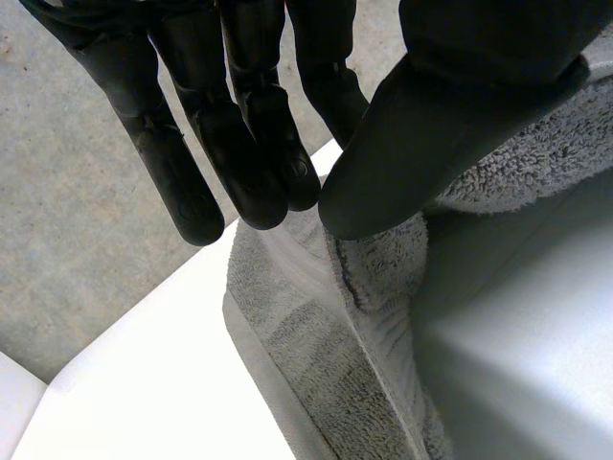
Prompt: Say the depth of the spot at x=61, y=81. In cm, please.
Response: 56.6 centimeters

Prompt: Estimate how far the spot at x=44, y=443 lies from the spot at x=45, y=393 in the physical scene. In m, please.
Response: 0.194 meters

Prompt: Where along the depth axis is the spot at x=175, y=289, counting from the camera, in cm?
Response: 56.8 centimeters

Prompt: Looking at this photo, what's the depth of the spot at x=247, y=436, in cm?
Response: 22.4 centimeters

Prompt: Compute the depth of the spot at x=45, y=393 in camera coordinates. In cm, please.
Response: 57.2 centimeters

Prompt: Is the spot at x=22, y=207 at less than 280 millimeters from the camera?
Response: No

